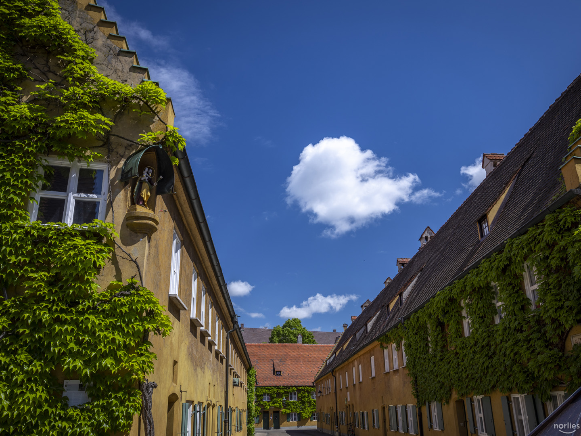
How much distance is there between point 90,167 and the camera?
8392 mm

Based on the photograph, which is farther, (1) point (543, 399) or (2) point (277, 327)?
(2) point (277, 327)

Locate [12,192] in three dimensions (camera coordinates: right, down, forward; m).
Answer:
(-4.66, -0.42, 7.69)

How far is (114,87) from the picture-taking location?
28.1ft

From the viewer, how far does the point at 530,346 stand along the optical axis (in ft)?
33.8

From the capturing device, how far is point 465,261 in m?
15.5

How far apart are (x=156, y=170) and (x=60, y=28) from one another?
337 centimetres

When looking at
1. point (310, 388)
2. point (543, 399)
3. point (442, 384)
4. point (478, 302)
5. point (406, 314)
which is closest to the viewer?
point (543, 399)

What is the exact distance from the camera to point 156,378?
8022 millimetres

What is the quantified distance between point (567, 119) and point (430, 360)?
935 cm

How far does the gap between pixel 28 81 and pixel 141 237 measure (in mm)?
3914

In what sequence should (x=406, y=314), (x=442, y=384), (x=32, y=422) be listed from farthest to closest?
1. (x=406, y=314)
2. (x=442, y=384)
3. (x=32, y=422)

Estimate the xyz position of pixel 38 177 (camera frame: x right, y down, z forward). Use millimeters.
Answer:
(-4393, -712, 7989)

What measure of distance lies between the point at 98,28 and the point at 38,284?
533 centimetres

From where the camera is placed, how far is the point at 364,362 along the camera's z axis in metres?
28.4

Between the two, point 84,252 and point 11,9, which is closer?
point 84,252

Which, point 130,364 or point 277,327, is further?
point 277,327

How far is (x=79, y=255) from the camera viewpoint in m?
7.32

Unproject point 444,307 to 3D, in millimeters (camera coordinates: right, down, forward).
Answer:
(5175, 2991, 15273)

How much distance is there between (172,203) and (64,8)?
14.7 feet

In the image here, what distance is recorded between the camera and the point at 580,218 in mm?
9016

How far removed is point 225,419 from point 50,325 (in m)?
14.3

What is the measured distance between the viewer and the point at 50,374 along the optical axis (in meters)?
6.93
